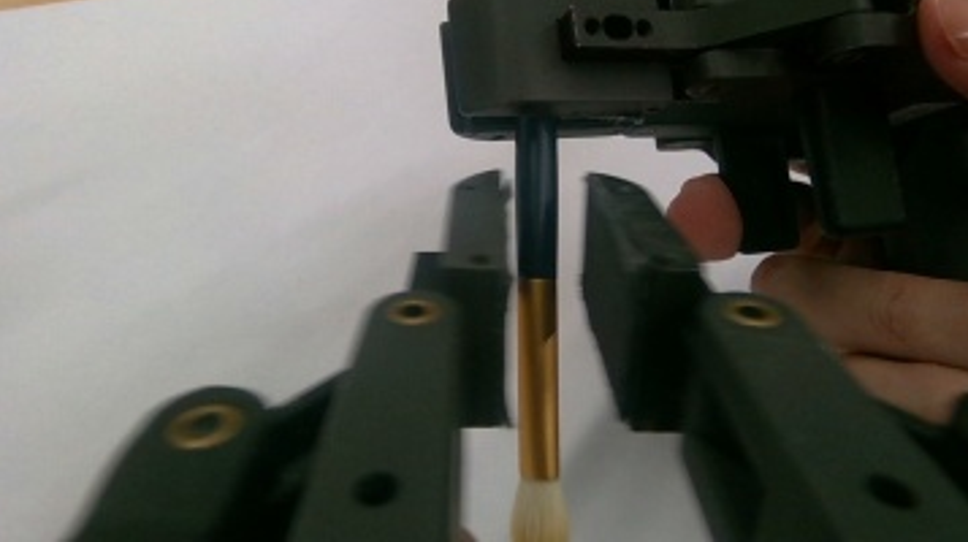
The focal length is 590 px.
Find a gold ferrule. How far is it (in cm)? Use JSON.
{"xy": [535, 291], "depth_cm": 9.3}
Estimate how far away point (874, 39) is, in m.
0.10
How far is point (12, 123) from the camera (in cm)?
25.3
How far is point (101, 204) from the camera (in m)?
0.23
